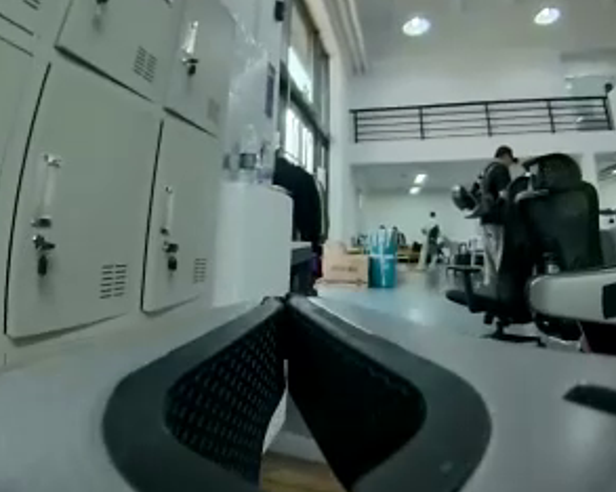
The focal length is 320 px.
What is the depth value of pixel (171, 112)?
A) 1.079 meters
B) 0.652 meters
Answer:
B
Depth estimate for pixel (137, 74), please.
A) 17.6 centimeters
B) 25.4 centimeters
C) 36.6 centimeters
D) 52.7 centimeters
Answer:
D
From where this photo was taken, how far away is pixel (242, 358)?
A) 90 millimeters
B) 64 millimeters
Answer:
A
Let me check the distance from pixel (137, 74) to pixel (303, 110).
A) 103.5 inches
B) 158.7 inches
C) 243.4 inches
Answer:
B
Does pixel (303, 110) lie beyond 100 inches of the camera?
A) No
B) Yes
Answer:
B
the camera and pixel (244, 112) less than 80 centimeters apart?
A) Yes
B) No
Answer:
B
